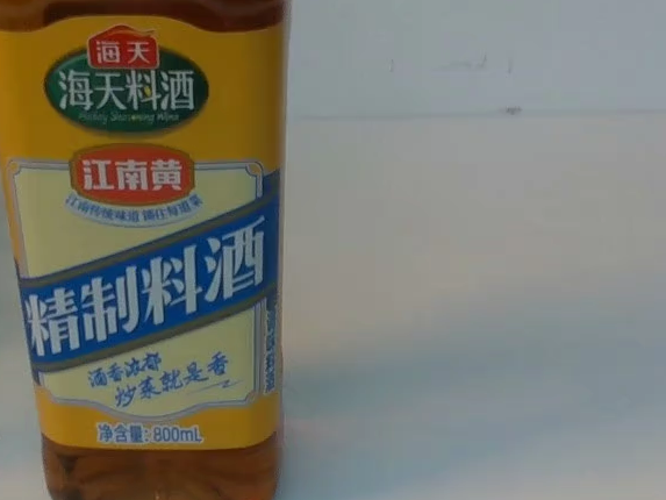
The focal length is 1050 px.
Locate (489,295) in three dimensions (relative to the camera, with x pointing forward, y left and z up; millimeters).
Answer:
(432, -62, -19)

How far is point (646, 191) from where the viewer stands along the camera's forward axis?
51.2 cm

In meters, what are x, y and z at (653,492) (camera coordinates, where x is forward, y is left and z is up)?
(0.342, -0.100, -0.077)

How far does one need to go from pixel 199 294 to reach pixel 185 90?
5.6cm

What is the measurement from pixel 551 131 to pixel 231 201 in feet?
1.129

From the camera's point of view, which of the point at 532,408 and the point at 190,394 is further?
the point at 532,408

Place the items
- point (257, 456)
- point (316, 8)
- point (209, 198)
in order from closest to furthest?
point (209, 198), point (257, 456), point (316, 8)

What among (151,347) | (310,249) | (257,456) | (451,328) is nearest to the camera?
(151,347)

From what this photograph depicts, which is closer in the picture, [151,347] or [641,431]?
[151,347]

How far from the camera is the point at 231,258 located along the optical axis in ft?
0.851

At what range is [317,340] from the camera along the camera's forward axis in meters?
0.403

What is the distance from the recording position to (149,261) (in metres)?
0.258

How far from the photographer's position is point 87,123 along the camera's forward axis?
0.776 feet

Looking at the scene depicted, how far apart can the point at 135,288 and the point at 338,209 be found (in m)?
0.234

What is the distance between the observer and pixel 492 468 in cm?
34.7

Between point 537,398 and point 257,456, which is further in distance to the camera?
point 537,398

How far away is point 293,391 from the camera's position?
1.232 feet

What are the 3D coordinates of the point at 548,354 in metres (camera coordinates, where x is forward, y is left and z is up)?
(0.401, -0.079, -0.039)

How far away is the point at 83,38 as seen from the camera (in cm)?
22.5

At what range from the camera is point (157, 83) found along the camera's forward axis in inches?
9.14

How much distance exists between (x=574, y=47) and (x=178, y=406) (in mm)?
362

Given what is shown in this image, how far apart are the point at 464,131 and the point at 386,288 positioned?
0.506ft

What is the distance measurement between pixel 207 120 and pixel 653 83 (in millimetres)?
398
